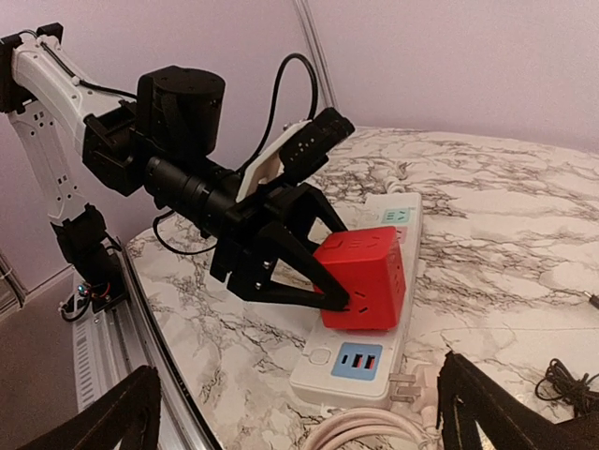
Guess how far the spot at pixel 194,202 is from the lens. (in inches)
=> The spot at pixel 194,202 sits about 9.9 inches away.
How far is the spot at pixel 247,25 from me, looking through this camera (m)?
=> 0.775 meters.
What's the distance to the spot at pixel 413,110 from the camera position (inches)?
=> Around 29.7 inches.
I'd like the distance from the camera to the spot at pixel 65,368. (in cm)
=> It's 34.0 centimeters away.
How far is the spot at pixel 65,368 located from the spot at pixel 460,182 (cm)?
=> They're about 65.3 centimeters apart.
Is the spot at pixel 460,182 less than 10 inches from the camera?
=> Nope
